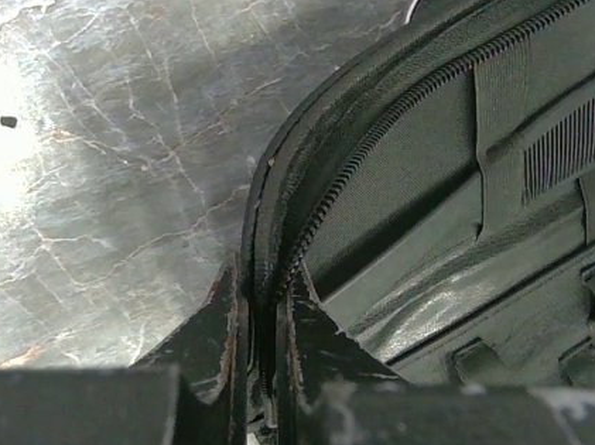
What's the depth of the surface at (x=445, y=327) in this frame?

20.6cm

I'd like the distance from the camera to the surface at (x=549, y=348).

22.8cm

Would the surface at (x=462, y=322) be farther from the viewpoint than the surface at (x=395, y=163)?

Yes

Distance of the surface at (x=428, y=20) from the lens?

14.0cm

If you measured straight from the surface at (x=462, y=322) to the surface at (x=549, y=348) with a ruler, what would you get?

4.8cm

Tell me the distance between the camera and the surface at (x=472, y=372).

21.4cm

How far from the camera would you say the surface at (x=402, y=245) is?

17.9cm

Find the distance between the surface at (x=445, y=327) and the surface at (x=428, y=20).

11.3cm

